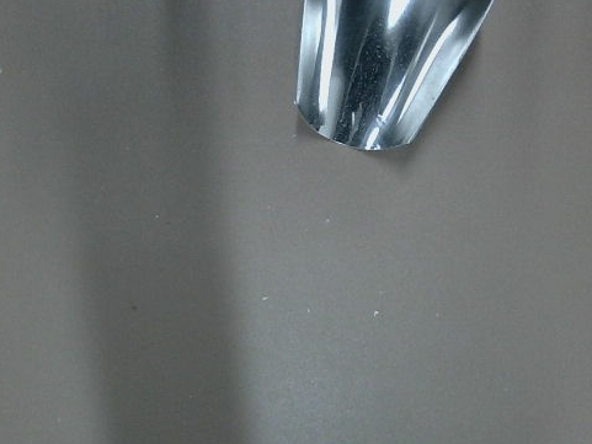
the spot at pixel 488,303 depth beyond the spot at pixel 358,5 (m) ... 0.046
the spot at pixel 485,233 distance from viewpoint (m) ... 0.335
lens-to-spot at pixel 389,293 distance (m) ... 0.341
